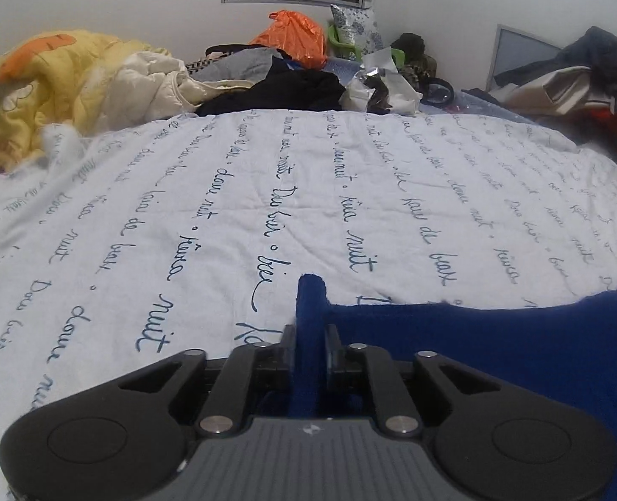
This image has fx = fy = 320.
Of the bed sheet seen at 272,195 and the spot at pixel 65,292, the shallower in depth is the spot at pixel 65,292.
Between the spot at pixel 373,45 and the blue garment seen at 504,347, the one that lies farther from the camera is the spot at pixel 373,45.
In the comparison between the spot at pixel 316,51 and the spot at pixel 282,214, the closer to the camera is the spot at pixel 282,214.
The depth of the spot at pixel 554,354 is 0.15 m.
The distance of the blue garment seen at 504,347 from the bed sheet seen at 272,195 is about 0.24 m.
In camera coordinates, the spot at pixel 381,29 has a depth of 2.12 m.
